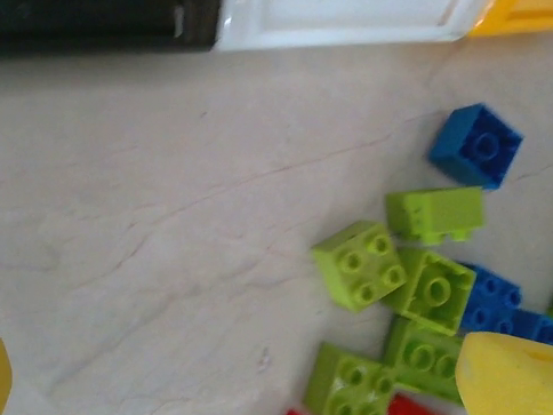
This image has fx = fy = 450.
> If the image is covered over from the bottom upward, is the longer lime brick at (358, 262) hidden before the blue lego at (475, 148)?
yes
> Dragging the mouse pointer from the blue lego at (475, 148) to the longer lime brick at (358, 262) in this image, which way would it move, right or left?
left
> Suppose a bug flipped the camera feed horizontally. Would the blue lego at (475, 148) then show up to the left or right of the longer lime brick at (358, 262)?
left
